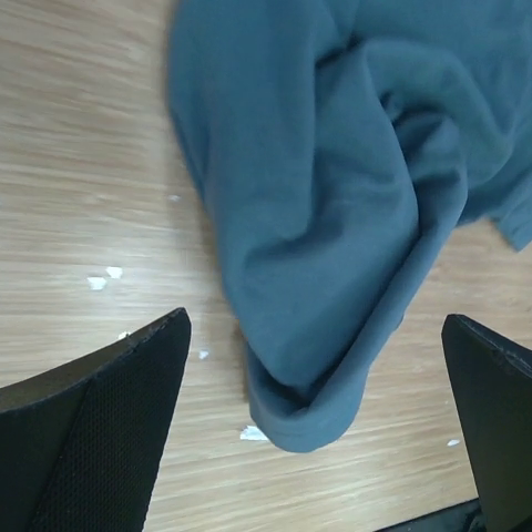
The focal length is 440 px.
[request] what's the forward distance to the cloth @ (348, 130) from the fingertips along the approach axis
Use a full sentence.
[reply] The approach-axis offset between the TCP and the cloth @ (348, 130) is 11.4 cm.
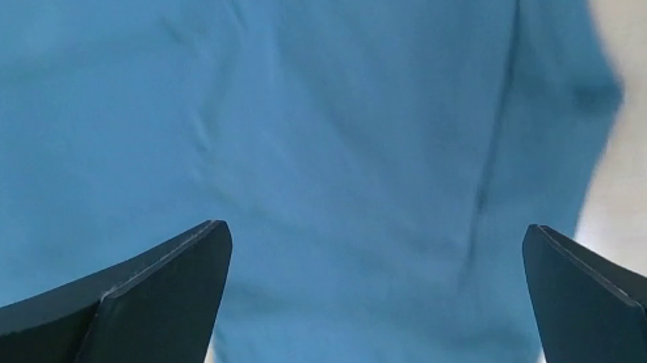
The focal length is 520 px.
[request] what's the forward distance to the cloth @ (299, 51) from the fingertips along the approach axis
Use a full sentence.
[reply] The approach-axis offset between the TCP and the cloth @ (299, 51) is 17.6 cm.
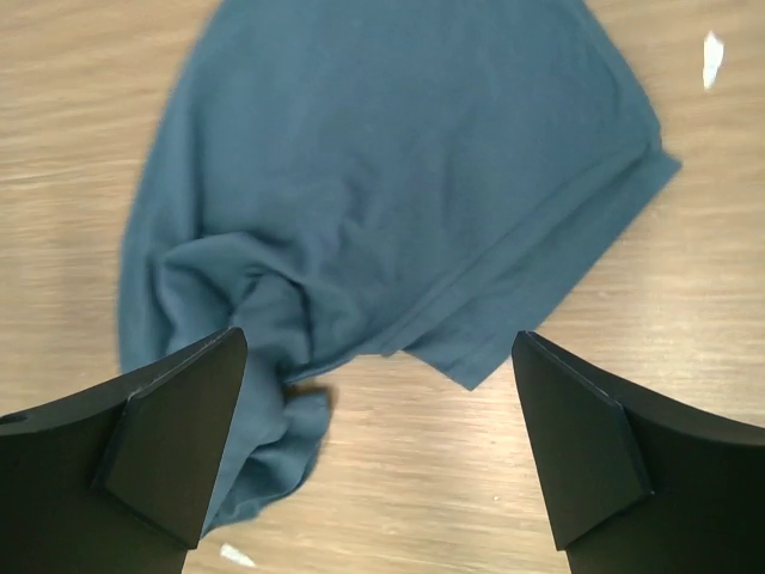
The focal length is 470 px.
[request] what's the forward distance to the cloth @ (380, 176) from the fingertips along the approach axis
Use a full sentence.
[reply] The approach-axis offset between the TCP and the cloth @ (380, 176) is 19.9 cm.
